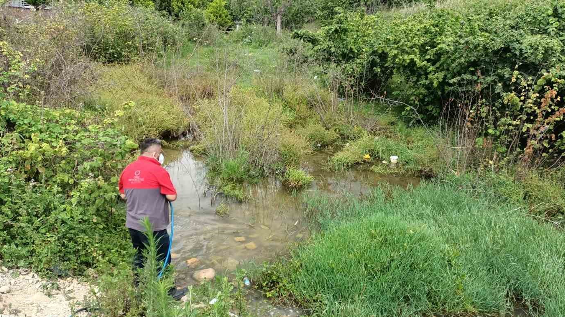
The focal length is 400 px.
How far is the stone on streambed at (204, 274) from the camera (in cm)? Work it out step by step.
Endpoints: (193, 277), (215, 273)
Actual span ≈ 26.2 cm
Span in the image = √((215 - 193)² + (277 - 273)²) = 22 px
Depth = focal length · actual span / span in the image = 400 · 26.2 / 22 = 476.4 cm
